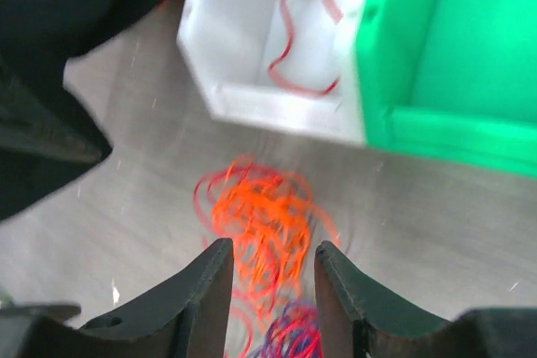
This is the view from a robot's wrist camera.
fingertip plane to the white bin @ (x=233, y=34): 7 inches
fingertip approach offset of the green bin @ (x=518, y=61): 5 inches
fingertips to the black garment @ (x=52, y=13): 9 inches
